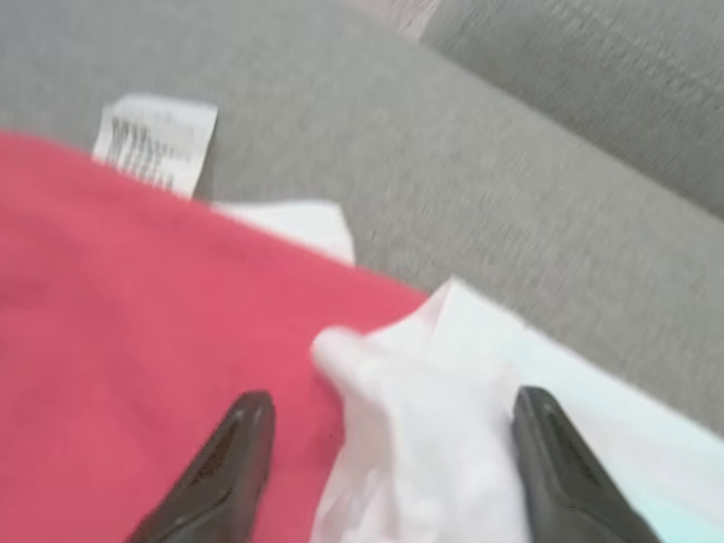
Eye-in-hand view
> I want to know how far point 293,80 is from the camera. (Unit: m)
0.205
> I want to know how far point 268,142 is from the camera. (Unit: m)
0.187
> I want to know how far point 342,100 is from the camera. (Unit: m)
0.199
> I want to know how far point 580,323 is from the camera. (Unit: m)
0.157
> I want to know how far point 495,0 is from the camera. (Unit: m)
0.357
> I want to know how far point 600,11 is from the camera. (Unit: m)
0.323
